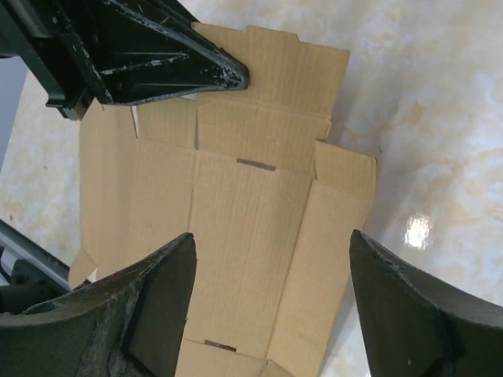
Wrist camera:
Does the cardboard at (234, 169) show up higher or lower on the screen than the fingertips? higher
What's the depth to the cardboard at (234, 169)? about 265 mm
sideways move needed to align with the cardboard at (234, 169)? 31 mm to the left
